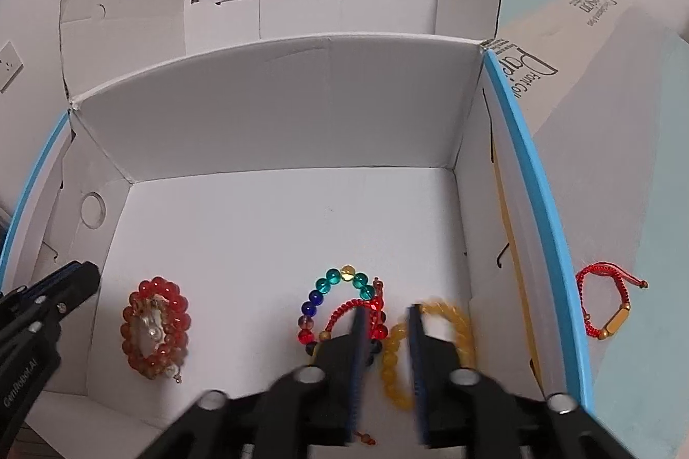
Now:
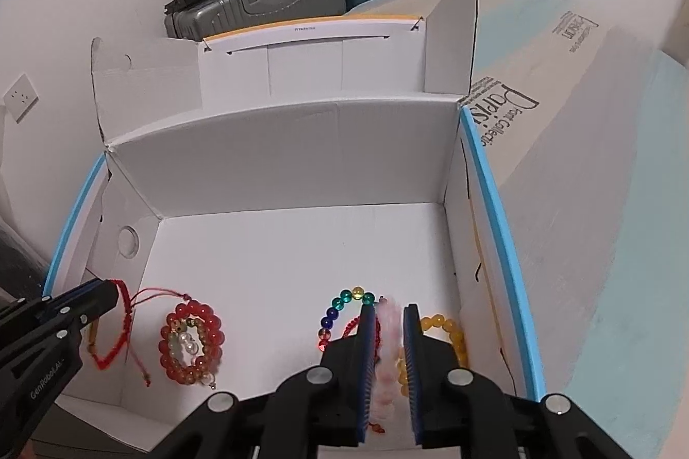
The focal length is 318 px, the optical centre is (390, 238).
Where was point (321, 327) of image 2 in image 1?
[302, 315]
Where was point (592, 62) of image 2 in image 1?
[611, 37]
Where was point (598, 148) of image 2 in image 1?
[621, 124]
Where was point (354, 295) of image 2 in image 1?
[343, 275]
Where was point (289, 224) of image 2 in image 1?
[270, 188]
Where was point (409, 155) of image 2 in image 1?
[417, 107]
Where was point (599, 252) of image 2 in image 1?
[625, 238]
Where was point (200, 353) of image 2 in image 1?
[163, 340]
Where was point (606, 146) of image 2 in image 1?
[629, 123]
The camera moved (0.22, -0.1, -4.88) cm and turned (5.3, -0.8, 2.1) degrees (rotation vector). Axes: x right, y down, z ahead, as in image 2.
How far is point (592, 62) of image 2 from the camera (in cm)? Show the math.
In image 1: (611, 37)
Lens distortion: too large to triangulate
Depth by eye ~ 53.2 cm
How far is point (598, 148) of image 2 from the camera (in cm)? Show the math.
In image 1: (621, 124)
Lens distortion: too large to triangulate
Depth by eye ~ 37.5 cm
